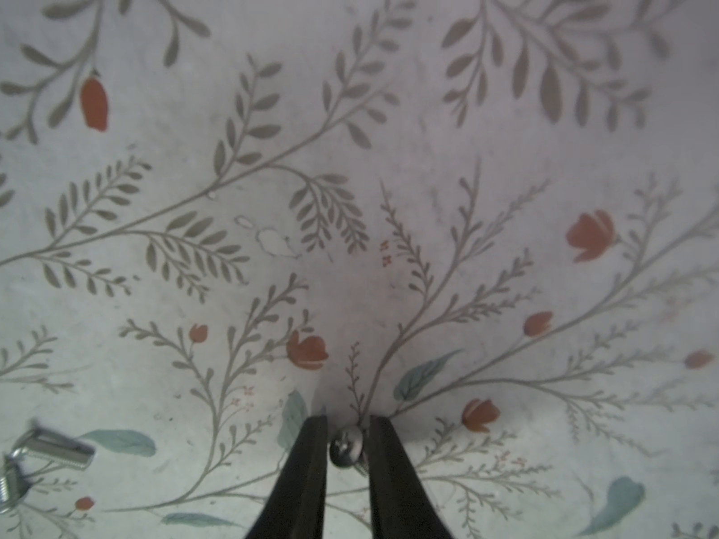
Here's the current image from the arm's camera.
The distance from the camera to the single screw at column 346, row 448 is 3.9 inches.
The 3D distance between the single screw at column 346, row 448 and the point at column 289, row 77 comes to 4.0 inches.
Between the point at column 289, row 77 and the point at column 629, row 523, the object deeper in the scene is the point at column 629, row 523.
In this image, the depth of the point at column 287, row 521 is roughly 2.3 inches.
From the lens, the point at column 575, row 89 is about 2.7 inches away.
